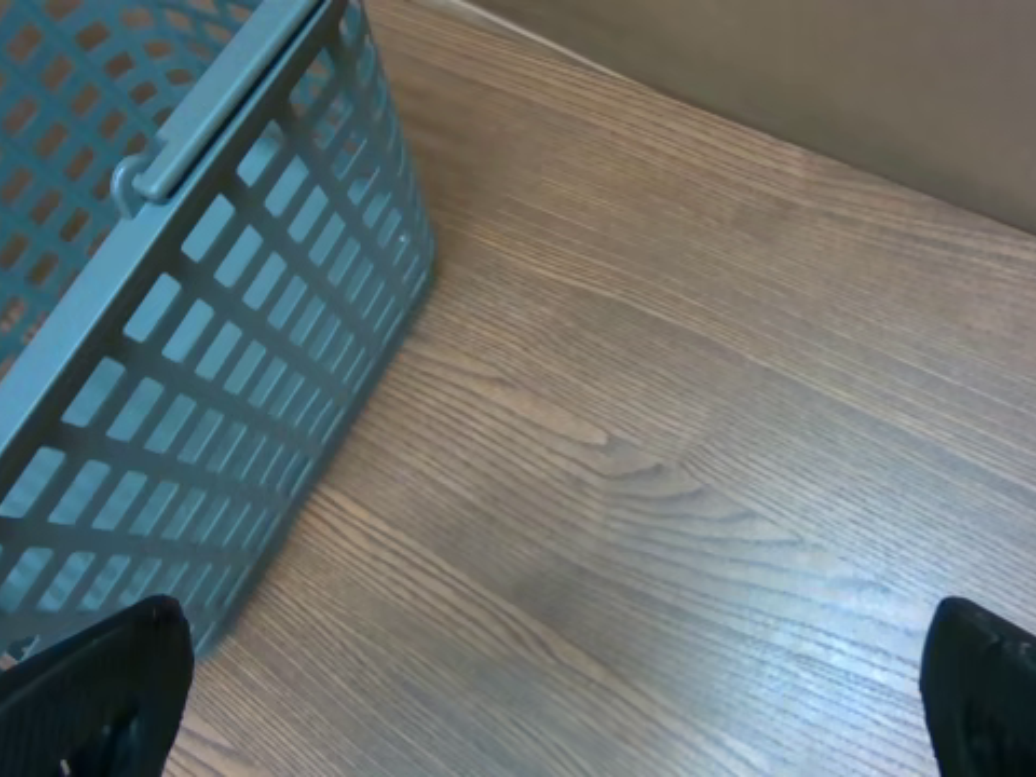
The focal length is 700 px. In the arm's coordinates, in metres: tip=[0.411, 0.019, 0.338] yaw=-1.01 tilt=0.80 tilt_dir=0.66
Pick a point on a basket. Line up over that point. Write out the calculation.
Basket: at (113, 324)
Where the gripper would land: (601, 639)
Gap right in the picture ≈ -0.154 m
Gap up in the picture ≈ 0.098 m
Picture right, in the arm's axes = (cos(yaw), sin(yaw)) = (cos(-1.01), sin(-1.01)) = (0.532, -0.847)
Picture up, in the arm's axes = (-sin(yaw), cos(yaw)) = (0.847, 0.532)
Move = gap right · picture right + gap up · picture up = -0.154 · (0.532, -0.847) + 0.098 · (0.847, 0.532) = (0.001, 0.183) m
New position = tip + move = (0.411, 0.019) + (0.001, 0.183) = (0.412, 0.202) m
Length of the move = √(0.001² + 0.183²) = 0.183 m
Lined up before the move (within 0.02 m)? 0.183 ≥ 0.02, so no
